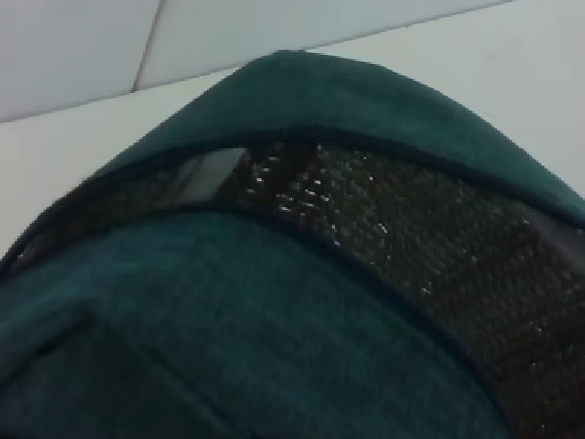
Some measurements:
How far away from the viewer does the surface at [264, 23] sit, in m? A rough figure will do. 0.53 meters.
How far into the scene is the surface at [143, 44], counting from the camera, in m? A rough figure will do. 0.47 meters.
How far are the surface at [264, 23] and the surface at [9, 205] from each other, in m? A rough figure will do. 0.19 meters.
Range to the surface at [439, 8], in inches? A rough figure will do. 26 inches.
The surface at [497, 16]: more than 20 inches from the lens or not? Yes.
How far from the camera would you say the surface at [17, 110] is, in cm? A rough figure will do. 45 centimeters.
